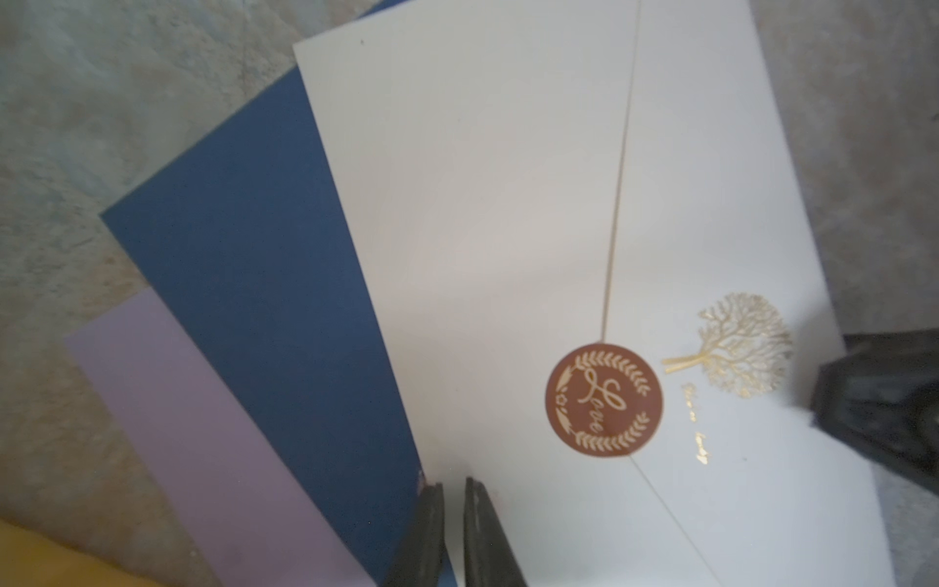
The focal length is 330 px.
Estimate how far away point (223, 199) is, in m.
0.086
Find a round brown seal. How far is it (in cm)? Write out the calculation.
Location: (605, 402)
Edge pixels: (546, 400), (662, 400)
Size in the image = 662 − 546 = 116 px
True size ≈ 3.3 cm
Distance = focal length × true size ÷ size in the image = 330 × 3.3 ÷ 116 = 9.4 cm
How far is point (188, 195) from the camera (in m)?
0.085
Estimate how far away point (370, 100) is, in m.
0.087
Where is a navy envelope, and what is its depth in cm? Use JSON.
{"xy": [243, 263], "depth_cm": 8.7}
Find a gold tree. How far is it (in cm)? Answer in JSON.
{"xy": [744, 351], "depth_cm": 9.3}
